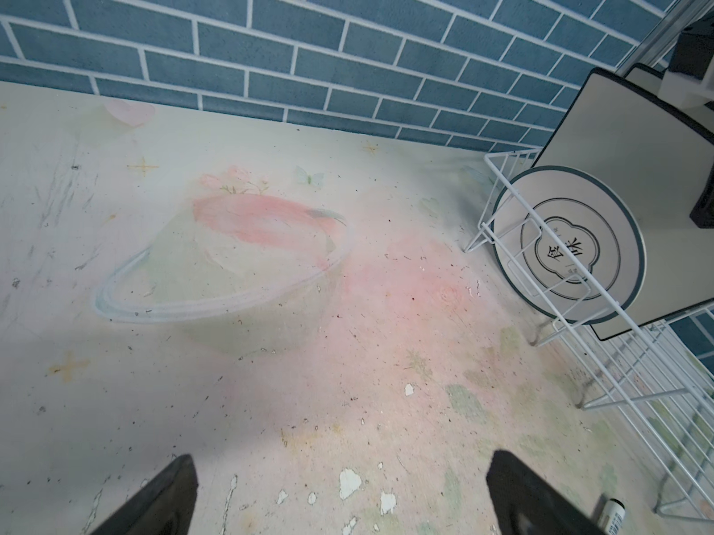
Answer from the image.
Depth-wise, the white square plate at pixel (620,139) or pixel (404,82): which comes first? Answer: The white square plate at pixel (620,139).
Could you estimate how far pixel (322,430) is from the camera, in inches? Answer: 9.8 inches.
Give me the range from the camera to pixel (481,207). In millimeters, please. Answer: 534 millimeters.
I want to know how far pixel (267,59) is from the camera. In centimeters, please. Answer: 43.1 centimeters.
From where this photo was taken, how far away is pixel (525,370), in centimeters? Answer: 36.6 centimeters.
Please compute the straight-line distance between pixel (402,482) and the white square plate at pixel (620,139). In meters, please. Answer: 0.404 meters.
